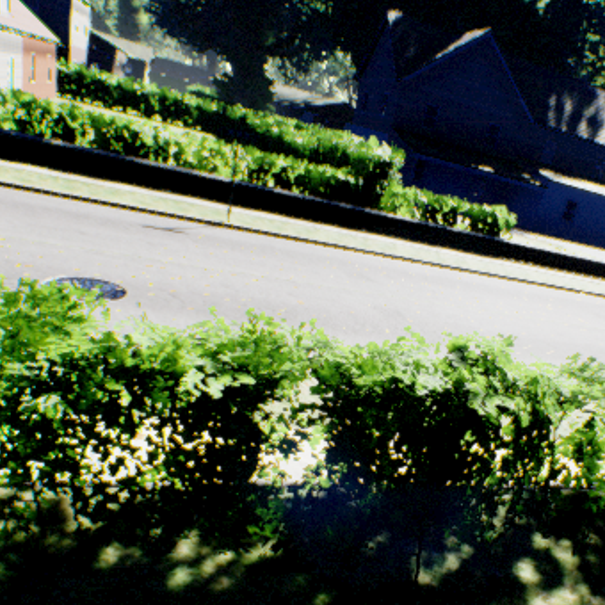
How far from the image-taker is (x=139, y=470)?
4.07 meters

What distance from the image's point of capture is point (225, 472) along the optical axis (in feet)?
13.8

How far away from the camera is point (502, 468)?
185 inches

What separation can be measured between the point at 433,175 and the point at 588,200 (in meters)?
11.1

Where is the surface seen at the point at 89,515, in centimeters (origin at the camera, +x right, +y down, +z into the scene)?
(-147, 153, 421)

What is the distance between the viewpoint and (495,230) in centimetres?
2347

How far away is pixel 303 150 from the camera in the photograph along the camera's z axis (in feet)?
95.2

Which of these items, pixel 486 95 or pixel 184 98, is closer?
pixel 486 95

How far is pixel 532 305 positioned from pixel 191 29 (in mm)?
78125

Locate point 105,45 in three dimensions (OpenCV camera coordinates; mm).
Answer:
(-22283, -29906, 79042)

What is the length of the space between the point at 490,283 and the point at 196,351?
49.1 ft

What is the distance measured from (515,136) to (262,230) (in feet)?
103

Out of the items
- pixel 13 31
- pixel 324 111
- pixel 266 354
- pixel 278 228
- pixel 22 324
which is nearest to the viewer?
pixel 22 324

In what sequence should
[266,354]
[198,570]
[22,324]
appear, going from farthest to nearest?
[198,570]
[266,354]
[22,324]

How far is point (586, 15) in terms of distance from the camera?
53.6m

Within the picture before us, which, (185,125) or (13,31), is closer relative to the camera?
(13,31)

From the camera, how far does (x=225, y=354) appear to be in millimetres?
3994

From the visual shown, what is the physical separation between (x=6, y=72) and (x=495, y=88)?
28.7 m

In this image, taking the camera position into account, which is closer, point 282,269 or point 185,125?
point 282,269

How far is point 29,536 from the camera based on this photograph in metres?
4.49

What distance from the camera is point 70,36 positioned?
4954 cm

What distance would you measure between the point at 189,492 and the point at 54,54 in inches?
1782

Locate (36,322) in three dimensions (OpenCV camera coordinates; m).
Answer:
(-1.60, 0.17, 3.93)
